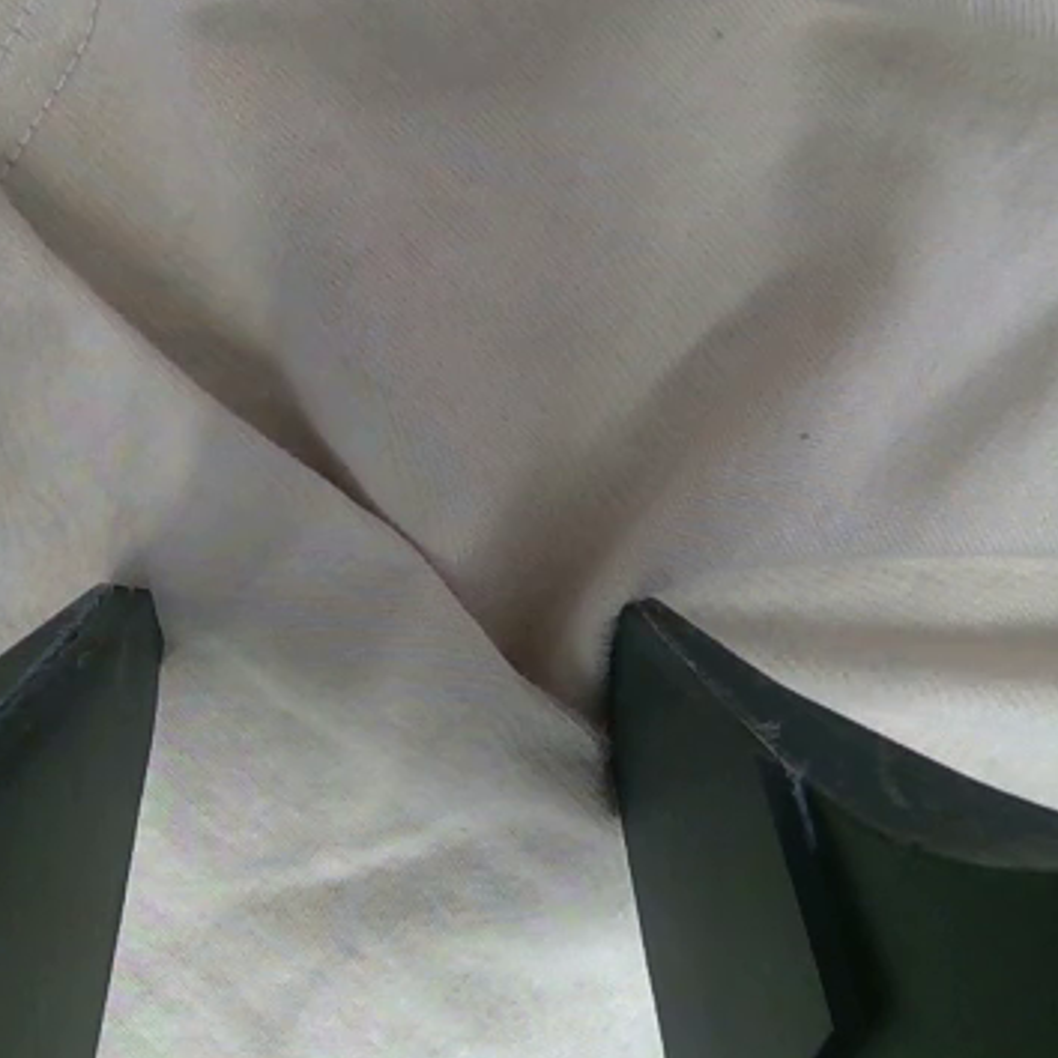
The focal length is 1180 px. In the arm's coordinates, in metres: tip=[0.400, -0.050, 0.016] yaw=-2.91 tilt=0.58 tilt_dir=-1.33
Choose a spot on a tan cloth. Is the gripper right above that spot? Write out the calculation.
Tan cloth: pixel (410, 213)
Where the gripper would land: (376, 619)
Gap right in the image ≈ 0.004 m
Gap up in the image ≈ 0.051 m
Image right, in the arm's axes = (cos(yaw), sin(yaw)) = (cos(-2.91), sin(-2.91)) = (-0.973, -0.230)
Image up, in the arm's axes = (-sin(yaw), cos(yaw)) = (0.230, -0.973)
Move = gap right × image right + gap up × image up = 0.004 × (-0.973, -0.230) + 0.051 × (0.230, -0.973) = (0.008, -0.051) m
New position = tip + move = (0.400, -0.050) + (0.008, -0.051) = (0.408, -0.101) m
Length of the move = √(0.008² + (-0.051)²) = 0.052 m
Lined up (within 0.02 m)? 0.052 ≥ 0.02, so no
